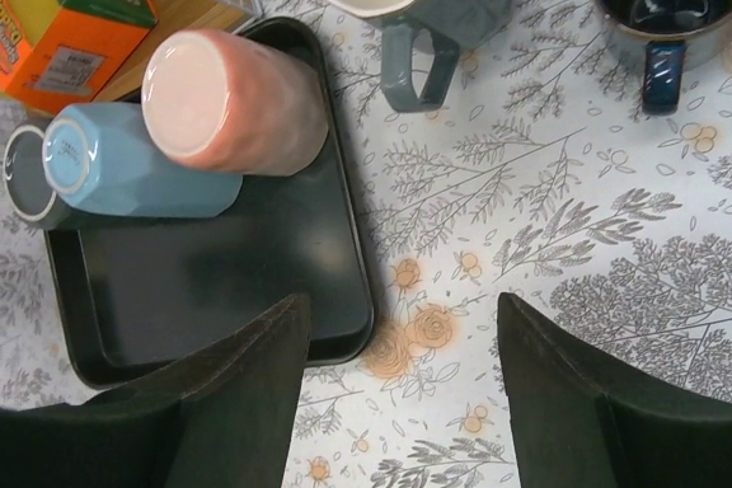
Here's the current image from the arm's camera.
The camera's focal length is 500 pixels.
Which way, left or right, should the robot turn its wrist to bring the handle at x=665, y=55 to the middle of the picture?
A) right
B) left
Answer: A)
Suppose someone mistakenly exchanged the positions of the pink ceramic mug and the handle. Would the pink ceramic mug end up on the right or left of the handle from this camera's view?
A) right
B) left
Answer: A)
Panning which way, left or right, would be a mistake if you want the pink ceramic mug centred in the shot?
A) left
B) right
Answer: B)
